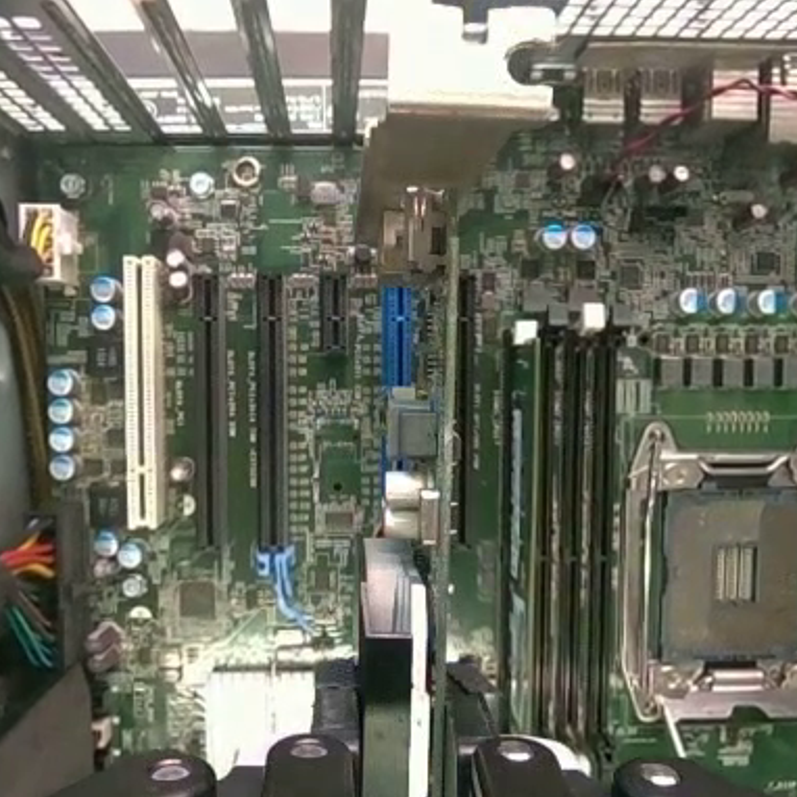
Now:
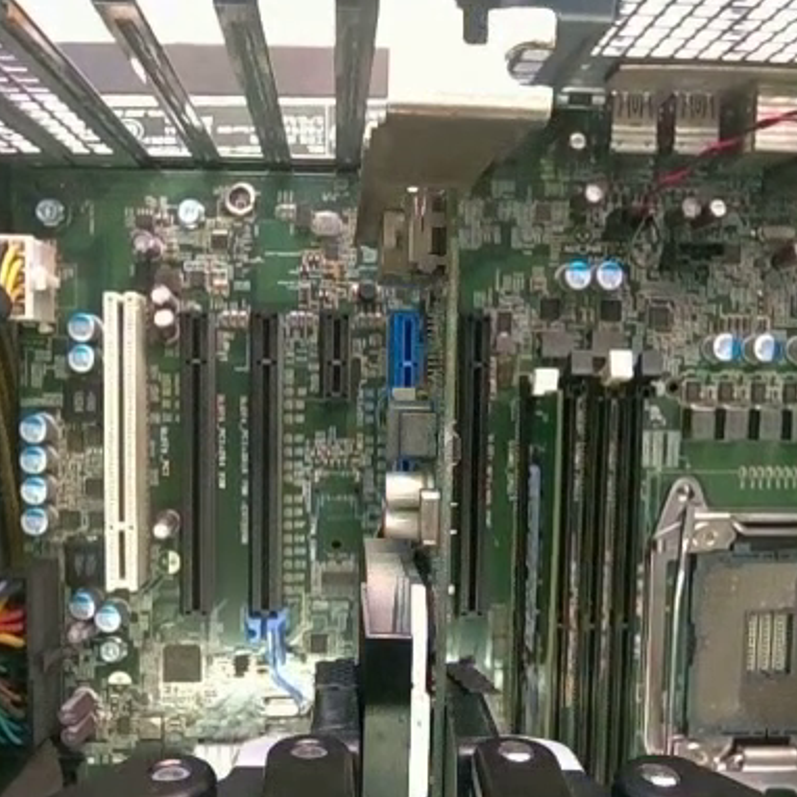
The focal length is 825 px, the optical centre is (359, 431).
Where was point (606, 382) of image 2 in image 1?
[581, 333]
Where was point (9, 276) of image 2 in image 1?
[39, 240]
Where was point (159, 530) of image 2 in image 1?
[176, 475]
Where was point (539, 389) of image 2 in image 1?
[520, 338]
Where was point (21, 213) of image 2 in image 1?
[46, 187]
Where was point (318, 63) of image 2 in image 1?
[317, 47]
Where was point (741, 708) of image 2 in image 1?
[711, 634]
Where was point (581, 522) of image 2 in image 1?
[561, 464]
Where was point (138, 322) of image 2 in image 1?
[155, 284]
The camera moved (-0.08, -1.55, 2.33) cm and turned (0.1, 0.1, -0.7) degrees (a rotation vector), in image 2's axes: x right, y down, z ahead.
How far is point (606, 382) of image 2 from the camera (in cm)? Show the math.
In image 1: (581, 333)
Lens distortion: small
With the camera's turn undone = (581, 333) rotated by (-0.1, -0.1, 0.7) degrees = (581, 337)
Disparity in y = 337 - 382 = -45 px
Pixels from centre = 337 - 431 = -94 px
Depth = (focal length * move down - pixels from centre * move ahead) / disparity = (825 * (-1.55) - (-94) * 2.33) / (-45) = (-1278.75 - (-219.02)) / (-45) = -1059.73 / (-45) = 23.5 cm
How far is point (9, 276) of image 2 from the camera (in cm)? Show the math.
In image 1: (39, 240)
Lens distortion: small
With the camera's turn undone = (39, 240) rotated by (-0.1, -0.1, 0.7) degrees = (40, 237)
Disparity in y = 237 - 276 = -39 px
Pixels from centre = 237 - 431 = -194 px
Depth = (focal length * move down - pixels from centre * move ahead) / disparity = (825 * (-1.55) - (-194) * 2.33) / (-39) = (-1278.75 - (-452.02)) / (-39) = -826.73 / (-39) = 21.2 cm
